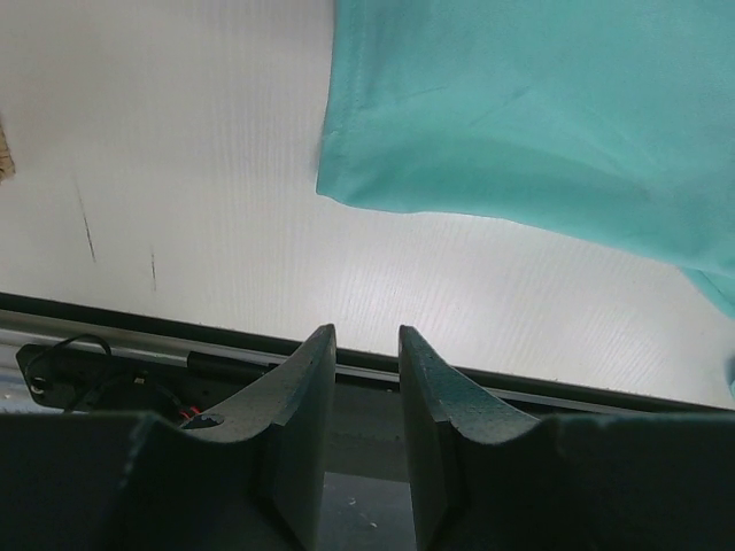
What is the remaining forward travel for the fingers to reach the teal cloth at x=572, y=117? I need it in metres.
approx. 0.130 m
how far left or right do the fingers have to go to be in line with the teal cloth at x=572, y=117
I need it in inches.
right: 4.2 in
